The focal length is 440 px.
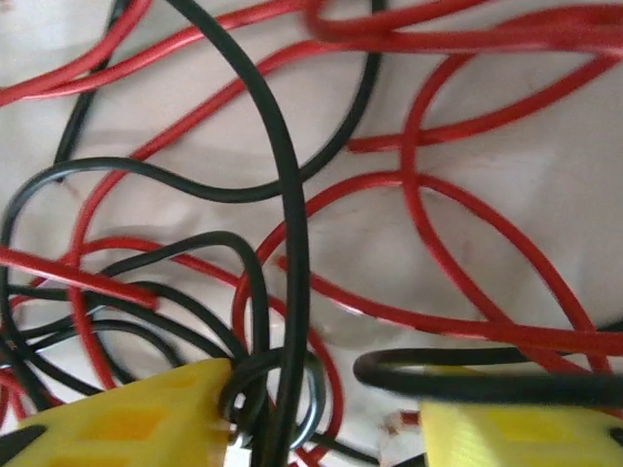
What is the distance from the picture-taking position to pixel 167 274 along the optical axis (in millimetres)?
119

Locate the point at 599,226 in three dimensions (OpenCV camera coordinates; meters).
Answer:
(0.055, -0.001, 0.082)

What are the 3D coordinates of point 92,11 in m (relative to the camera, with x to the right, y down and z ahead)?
(-0.053, -0.054, 0.105)

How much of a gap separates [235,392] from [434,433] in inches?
1.57

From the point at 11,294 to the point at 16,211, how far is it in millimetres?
27

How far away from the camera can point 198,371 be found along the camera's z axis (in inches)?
3.36

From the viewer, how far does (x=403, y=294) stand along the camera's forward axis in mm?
99

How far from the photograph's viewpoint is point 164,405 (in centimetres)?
7.2

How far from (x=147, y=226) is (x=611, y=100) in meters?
0.108

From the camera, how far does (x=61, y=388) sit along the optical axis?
0.144 m

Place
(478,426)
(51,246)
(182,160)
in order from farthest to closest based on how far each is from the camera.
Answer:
(51,246) → (182,160) → (478,426)

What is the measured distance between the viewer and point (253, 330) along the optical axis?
86 mm

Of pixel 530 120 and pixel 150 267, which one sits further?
pixel 150 267

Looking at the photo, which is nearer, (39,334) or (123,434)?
(123,434)

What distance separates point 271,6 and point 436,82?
0.038 metres

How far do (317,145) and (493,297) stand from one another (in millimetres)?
50

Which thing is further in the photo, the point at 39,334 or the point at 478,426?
the point at 39,334

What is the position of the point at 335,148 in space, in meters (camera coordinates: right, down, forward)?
(0.005, -0.018, 0.092)

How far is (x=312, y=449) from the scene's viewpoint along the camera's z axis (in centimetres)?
11.4

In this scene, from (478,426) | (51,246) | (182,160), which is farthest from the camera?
(51,246)

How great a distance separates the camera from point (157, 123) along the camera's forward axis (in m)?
0.108

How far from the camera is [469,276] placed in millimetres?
92
